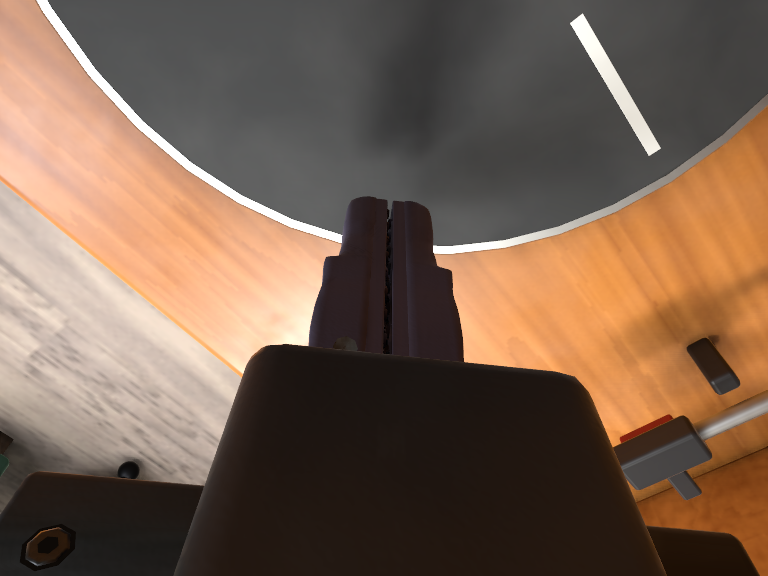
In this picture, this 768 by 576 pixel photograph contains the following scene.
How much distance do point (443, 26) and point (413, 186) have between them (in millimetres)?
49

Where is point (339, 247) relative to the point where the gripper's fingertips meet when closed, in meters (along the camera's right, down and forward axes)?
(-0.018, 0.003, 0.051)

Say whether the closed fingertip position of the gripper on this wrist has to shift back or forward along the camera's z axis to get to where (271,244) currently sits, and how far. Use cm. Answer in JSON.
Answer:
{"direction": "forward", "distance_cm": 5.1}

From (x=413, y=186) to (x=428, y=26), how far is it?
0.049 m

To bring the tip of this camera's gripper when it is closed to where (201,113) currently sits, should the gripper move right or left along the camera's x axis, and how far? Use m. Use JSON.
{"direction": "left", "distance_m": 0.058}

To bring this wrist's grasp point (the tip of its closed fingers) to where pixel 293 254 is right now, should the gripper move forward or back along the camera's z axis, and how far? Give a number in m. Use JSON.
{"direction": "forward", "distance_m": 0.053}

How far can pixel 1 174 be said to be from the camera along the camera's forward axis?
20.6cm

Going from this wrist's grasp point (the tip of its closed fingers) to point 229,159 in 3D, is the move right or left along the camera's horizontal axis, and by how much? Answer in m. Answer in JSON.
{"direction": "left", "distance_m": 0.051}

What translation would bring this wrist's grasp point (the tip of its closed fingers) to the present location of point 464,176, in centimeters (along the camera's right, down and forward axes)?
(2.6, -1.8, 1.8)

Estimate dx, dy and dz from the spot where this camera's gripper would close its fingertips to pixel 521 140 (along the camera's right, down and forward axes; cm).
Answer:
(4.3, -2.8, 1.1)

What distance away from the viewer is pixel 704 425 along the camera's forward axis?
212mm

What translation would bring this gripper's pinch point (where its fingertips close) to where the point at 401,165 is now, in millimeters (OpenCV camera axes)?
(5, -21, 16)

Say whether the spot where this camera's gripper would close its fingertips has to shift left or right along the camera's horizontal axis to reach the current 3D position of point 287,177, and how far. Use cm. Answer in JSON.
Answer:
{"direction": "left", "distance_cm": 3.3}

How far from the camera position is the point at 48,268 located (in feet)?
4.244

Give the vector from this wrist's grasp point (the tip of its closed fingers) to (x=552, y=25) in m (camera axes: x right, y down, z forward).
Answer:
(0.047, -0.056, -0.006)

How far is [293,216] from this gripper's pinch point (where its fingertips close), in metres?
0.042

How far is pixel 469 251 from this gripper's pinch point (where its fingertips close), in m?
0.046

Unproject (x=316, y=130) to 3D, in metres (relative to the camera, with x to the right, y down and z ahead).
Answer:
(-0.021, -0.050, 0.179)

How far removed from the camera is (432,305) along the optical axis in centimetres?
11.7

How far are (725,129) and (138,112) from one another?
183mm
